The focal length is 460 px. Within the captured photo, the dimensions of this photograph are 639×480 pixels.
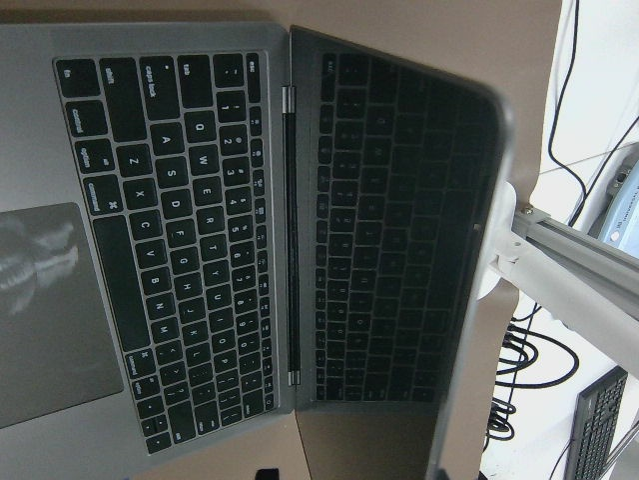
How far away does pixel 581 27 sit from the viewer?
0.52 m

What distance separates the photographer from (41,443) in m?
0.30

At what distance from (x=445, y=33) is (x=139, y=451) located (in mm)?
368

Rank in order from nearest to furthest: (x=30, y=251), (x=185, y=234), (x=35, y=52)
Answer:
(x=35, y=52)
(x=30, y=251)
(x=185, y=234)

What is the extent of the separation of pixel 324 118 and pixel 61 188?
15.7 centimetres

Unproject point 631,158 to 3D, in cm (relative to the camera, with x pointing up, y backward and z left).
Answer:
(11.9, -65.8, -44.5)

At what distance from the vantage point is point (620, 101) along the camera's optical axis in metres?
0.60

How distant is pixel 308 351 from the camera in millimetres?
377

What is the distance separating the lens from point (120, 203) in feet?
0.85

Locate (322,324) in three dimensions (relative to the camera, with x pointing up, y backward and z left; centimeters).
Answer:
(-6.5, -36.8, -0.3)

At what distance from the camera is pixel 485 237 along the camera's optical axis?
0.13 meters

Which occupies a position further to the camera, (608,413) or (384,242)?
(608,413)

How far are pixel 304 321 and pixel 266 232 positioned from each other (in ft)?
0.29

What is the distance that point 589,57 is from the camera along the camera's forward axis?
0.54 m

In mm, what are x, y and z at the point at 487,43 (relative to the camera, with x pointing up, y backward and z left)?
(142, -331, -120)

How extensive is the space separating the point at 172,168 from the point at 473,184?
0.17m

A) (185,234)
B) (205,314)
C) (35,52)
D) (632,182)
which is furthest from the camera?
(632,182)

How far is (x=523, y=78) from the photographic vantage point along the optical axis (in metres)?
0.36

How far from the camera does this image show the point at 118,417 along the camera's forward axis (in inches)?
12.54

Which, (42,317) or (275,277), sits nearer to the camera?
(42,317)

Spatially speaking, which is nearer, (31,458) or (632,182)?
(31,458)

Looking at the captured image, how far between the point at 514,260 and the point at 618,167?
425 millimetres

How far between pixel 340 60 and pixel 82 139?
0.15 meters
